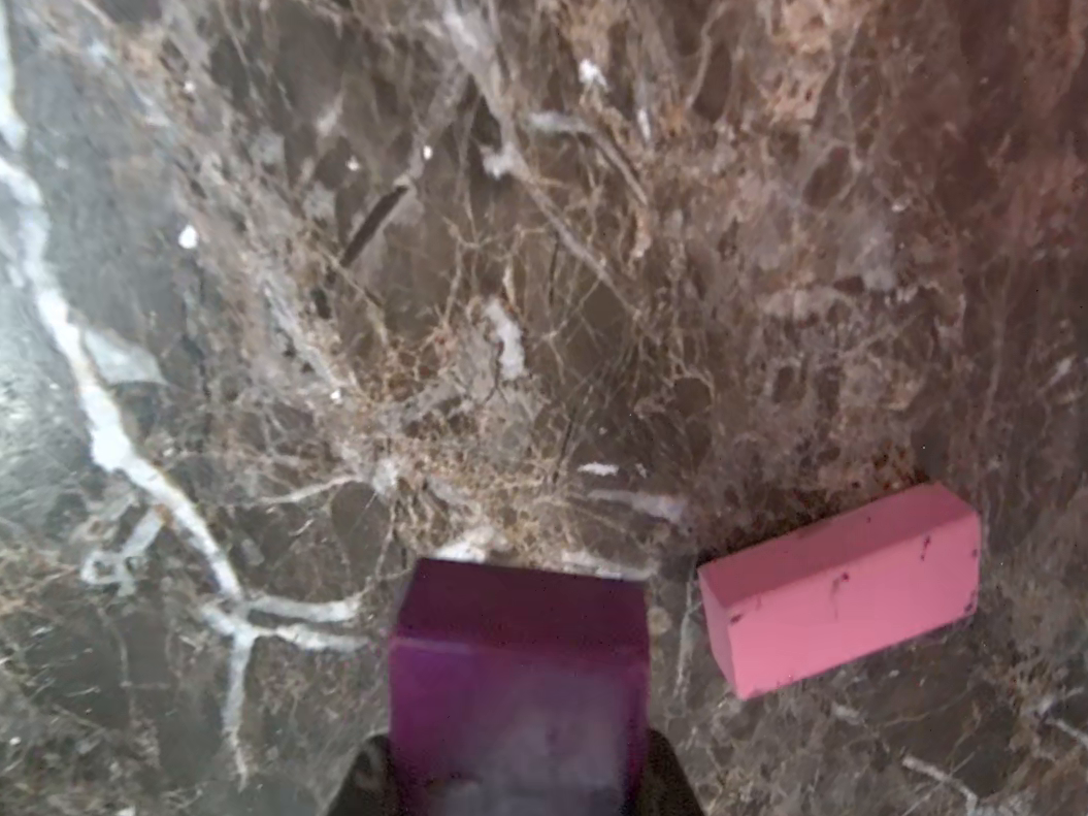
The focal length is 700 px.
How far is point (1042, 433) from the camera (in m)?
0.167
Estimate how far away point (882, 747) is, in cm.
20.5
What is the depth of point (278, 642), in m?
0.152
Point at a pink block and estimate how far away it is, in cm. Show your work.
Location: (872, 576)
Edge pixels: (822, 522), (870, 652)
Span in the image = sqrt((870 - 822)**2 + (652 - 522)**2) = 139 px
Physical span ~ 3.1 cm
Distance from the camera = focal length * physical span / span in the image = 700 * 3.1 / 139 = 15.6 cm
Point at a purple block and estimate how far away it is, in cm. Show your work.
Location: (515, 649)
Edge pixels: (395, 764), (640, 764)
Span in the image = 640 - 395 = 245 px
Physical span ~ 2.8 cm
Distance from the camera = focal length * physical span / span in the image = 700 * 2.8 / 245 = 8.0 cm
